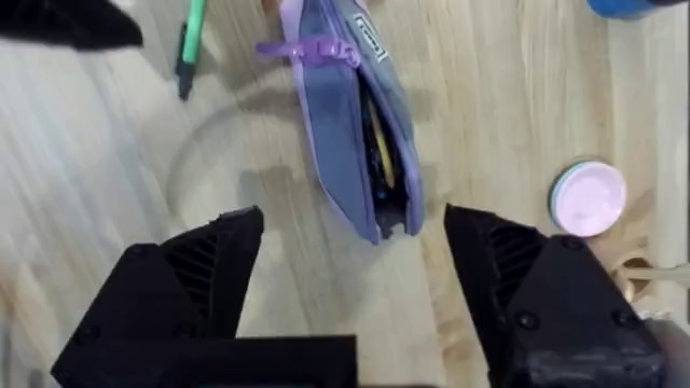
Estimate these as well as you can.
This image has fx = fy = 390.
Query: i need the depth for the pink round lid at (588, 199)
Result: The camera sees the pink round lid at (588, 199) at a depth of 420 millimeters.
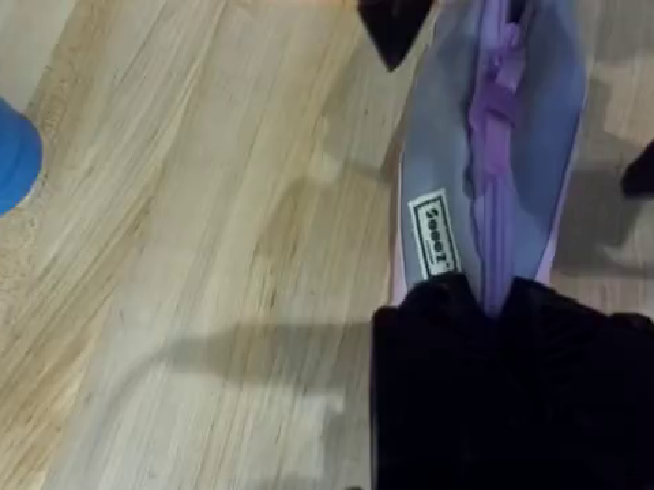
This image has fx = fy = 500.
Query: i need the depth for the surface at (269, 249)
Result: The camera sees the surface at (269, 249) at a depth of 273 millimeters.
